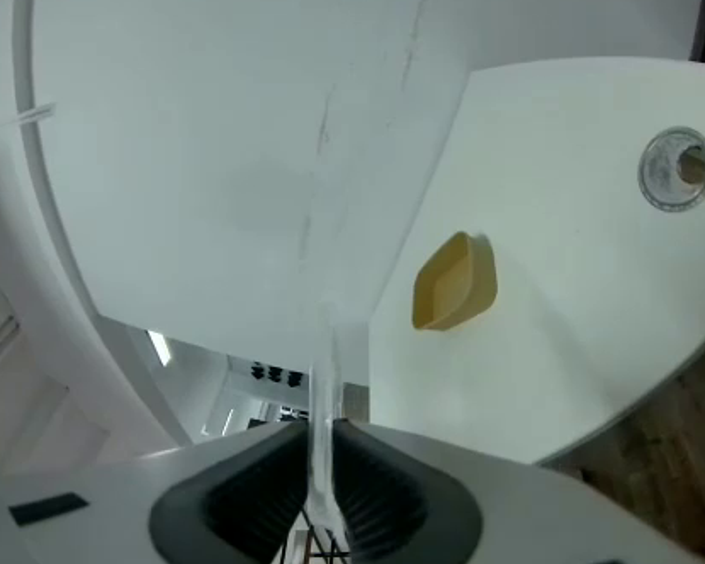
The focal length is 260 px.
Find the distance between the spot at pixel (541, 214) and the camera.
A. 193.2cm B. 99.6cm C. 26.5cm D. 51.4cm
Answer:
C. 26.5cm
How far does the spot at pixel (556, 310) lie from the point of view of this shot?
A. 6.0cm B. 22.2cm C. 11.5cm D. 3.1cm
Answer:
B. 22.2cm
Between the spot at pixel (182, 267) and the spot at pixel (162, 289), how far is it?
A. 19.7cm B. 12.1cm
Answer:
A. 19.7cm
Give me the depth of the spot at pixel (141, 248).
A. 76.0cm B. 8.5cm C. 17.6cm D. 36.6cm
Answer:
A. 76.0cm
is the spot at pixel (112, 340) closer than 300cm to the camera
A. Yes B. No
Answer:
A. Yes
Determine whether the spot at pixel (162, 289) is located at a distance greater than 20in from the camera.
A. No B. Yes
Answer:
B. Yes
